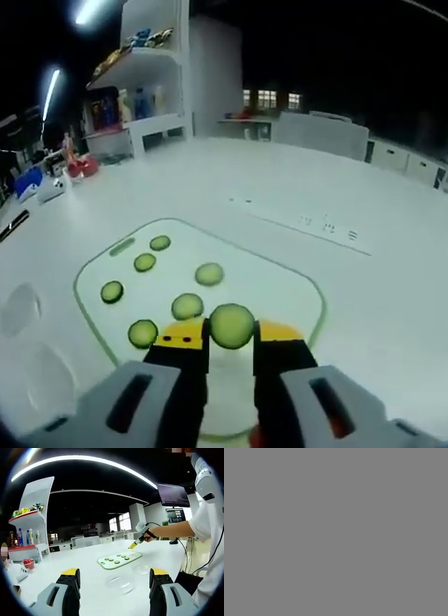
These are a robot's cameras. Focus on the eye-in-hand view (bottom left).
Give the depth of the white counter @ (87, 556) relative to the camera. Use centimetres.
Roughly 61.1 centimetres from the viewpoint.
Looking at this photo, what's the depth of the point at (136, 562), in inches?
Roughly 14.8 inches from the viewpoint.
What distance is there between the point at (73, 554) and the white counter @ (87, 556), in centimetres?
Somewhere around 23.8 centimetres.
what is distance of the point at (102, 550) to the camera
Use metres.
0.781 metres.
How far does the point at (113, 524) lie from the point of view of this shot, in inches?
I'd estimate 207.0 inches.
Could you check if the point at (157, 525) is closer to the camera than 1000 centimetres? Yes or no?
yes
